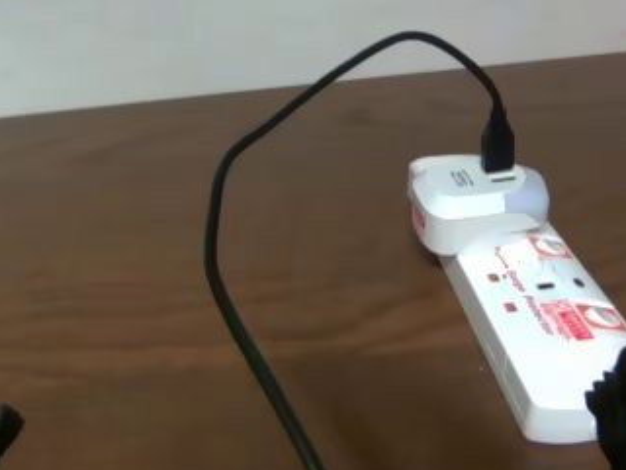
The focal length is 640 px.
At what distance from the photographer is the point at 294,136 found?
0.527 meters

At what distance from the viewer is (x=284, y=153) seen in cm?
50.3

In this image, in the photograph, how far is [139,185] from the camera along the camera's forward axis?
47.7 cm

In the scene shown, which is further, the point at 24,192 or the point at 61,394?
the point at 24,192

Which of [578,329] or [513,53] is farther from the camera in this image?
[513,53]

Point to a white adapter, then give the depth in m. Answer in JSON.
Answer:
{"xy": [482, 190], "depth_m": 0.343}

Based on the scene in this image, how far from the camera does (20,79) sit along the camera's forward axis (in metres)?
0.578

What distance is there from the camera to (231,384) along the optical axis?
31.7 cm

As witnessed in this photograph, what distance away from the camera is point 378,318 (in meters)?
0.349

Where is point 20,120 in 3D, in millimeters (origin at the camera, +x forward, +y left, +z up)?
(591, 284, 111)

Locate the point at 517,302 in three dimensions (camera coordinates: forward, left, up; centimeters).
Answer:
(32.0, -9.9, -3.2)

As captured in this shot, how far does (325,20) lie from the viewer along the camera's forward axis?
0.589 meters

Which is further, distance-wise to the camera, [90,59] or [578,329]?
[90,59]

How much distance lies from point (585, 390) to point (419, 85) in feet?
1.244

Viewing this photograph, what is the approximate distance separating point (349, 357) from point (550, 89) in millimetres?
367

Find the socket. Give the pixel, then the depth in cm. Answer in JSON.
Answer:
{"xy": [550, 318], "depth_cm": 31.0}

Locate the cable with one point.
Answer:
(225, 302)

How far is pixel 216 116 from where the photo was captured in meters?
0.571

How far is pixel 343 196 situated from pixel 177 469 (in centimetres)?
22.5

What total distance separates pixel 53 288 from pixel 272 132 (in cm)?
23.1
